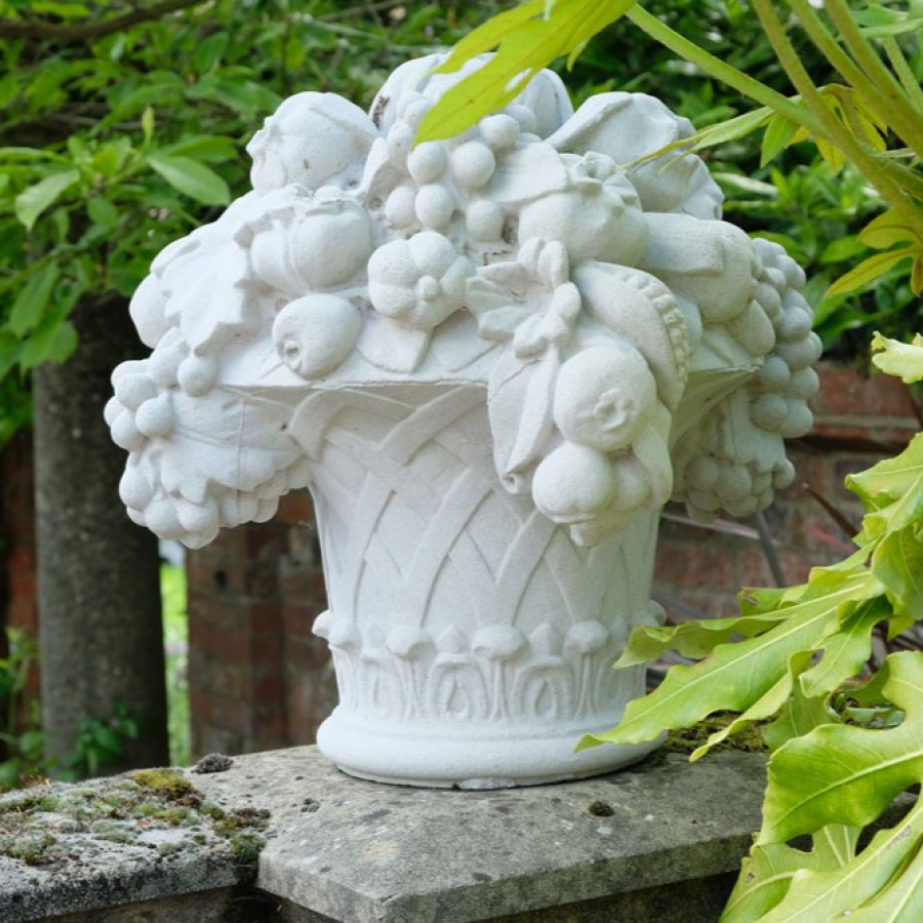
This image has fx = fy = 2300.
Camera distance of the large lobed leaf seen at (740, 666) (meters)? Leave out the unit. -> 1.330
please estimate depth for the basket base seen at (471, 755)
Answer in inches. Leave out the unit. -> 58.3
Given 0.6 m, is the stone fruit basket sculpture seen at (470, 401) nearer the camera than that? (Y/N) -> N
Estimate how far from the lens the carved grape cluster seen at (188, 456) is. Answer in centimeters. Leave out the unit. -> 146.1
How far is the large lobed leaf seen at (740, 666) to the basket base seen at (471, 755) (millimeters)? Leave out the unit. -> 228
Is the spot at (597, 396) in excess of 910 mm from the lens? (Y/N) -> Y
